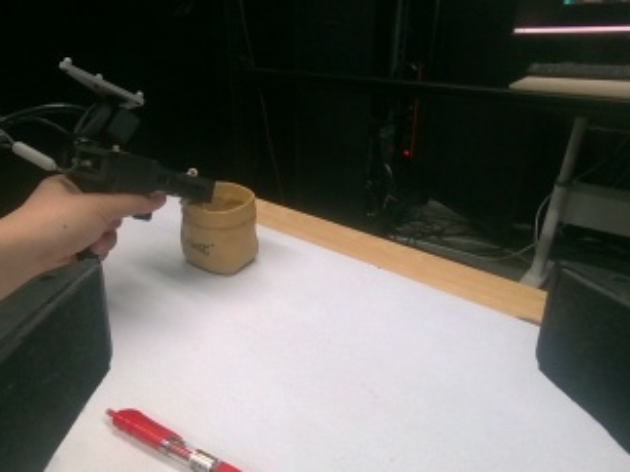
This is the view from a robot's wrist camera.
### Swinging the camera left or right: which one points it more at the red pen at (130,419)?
left

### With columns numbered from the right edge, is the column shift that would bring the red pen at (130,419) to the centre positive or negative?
negative

